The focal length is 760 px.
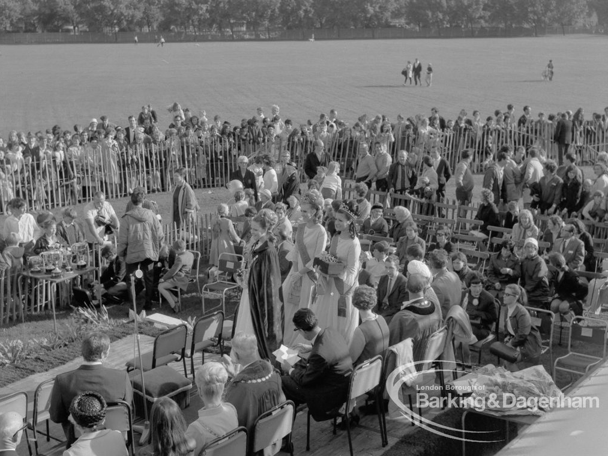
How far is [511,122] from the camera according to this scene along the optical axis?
2349 centimetres

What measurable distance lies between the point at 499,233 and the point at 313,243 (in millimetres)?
4952

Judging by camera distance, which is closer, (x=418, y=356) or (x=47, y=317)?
(x=418, y=356)

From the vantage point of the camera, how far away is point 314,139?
20.6 meters

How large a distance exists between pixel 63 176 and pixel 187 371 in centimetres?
994

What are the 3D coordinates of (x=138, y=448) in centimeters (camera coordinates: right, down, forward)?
(-158, 211, 728)

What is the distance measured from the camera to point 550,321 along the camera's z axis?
31.3ft

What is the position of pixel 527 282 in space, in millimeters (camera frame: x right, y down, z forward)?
(2950, 718, 10033)

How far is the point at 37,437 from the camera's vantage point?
7411 mm

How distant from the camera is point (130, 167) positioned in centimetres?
1873

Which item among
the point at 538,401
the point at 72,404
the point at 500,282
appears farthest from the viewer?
the point at 500,282

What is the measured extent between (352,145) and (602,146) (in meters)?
8.52

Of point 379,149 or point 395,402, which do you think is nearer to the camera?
point 395,402

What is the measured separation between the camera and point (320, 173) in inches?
595

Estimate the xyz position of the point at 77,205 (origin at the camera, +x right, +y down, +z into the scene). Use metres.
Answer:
(-5.31, -0.53, 17.85)

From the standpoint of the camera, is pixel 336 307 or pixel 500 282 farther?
pixel 500 282

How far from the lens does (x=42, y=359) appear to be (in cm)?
951

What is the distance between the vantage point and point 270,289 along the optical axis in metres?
8.55

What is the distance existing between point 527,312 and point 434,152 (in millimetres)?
7909

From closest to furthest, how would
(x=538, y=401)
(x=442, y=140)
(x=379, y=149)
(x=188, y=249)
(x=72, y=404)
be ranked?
(x=72, y=404) < (x=538, y=401) < (x=188, y=249) < (x=379, y=149) < (x=442, y=140)

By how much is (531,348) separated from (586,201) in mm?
6448

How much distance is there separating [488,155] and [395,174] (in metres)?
6.70

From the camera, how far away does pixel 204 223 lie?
13.7m
